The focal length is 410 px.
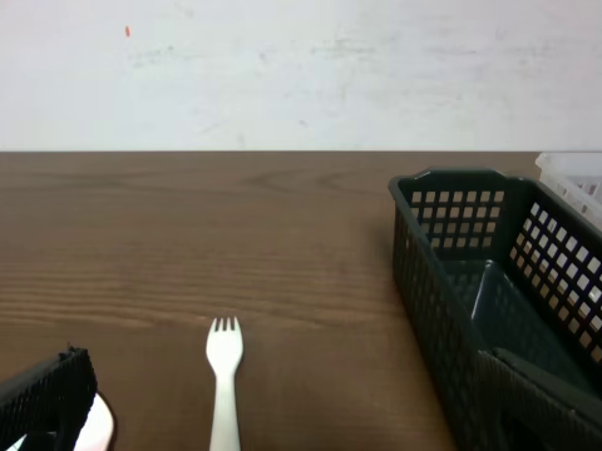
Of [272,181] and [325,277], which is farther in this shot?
[272,181]

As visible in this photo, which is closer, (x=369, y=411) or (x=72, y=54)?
(x=369, y=411)

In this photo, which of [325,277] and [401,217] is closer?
[401,217]

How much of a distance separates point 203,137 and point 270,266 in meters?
0.295

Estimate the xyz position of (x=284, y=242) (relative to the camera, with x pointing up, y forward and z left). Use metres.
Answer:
(-0.017, 0.416, 0.018)

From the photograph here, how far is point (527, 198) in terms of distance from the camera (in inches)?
13.77

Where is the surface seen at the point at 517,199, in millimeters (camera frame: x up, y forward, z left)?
(22, 354, -183)

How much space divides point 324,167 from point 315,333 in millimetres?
299

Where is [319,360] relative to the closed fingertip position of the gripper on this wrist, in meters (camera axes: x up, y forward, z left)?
(-0.063, 0.199, -0.019)

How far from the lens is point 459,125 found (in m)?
0.599

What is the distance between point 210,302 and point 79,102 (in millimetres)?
407

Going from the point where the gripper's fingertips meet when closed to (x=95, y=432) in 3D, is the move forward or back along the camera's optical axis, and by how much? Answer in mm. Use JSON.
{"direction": "forward", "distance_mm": 138}

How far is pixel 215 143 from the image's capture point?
1.967ft

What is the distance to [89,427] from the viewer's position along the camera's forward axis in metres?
0.235

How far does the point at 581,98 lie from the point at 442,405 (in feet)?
1.732

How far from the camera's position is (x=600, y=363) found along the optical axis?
0.273 metres

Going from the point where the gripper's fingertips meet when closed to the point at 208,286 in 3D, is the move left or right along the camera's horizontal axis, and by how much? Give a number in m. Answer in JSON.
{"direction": "left", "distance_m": 0.075}

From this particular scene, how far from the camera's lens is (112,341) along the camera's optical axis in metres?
0.300

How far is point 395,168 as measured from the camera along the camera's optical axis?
1.851 ft

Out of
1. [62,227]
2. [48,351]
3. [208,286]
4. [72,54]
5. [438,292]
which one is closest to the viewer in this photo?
[438,292]

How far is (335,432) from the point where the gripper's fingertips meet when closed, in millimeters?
182

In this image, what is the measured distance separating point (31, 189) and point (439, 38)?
0.557 metres

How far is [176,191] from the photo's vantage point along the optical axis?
1.644ft

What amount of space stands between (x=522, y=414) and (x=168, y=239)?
14.91 inches

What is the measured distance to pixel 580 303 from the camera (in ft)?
0.956

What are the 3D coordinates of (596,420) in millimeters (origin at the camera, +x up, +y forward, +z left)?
(-29, 63, -44)

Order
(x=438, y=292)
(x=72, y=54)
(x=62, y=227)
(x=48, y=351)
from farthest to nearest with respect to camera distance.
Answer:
(x=72, y=54), (x=62, y=227), (x=48, y=351), (x=438, y=292)
